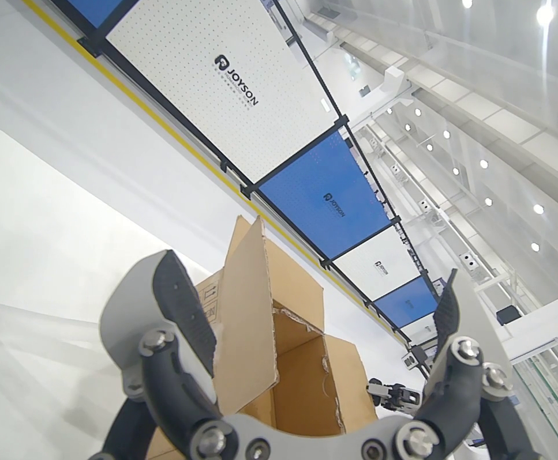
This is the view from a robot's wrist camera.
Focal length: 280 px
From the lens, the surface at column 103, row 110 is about 181 centimeters away.
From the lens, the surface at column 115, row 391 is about 37 centimeters away.
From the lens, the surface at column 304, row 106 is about 251 centimeters away.
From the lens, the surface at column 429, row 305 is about 446 centimeters away.
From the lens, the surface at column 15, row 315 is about 34 centimeters away.
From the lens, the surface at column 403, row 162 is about 712 centimeters away.
